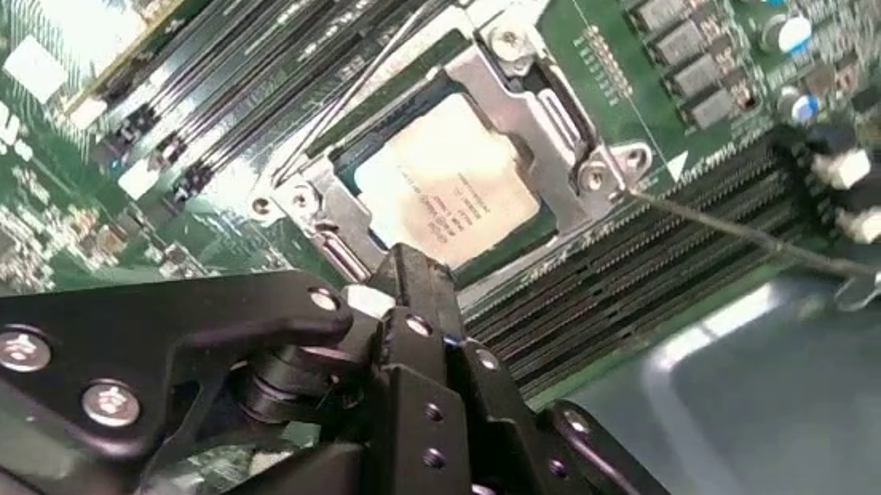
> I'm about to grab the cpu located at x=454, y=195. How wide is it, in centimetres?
~4.5 centimeters.
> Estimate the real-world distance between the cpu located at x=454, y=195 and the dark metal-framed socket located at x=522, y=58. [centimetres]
~4.0 centimeters.
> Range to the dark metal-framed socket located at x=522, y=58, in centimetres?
~16.7 centimeters.
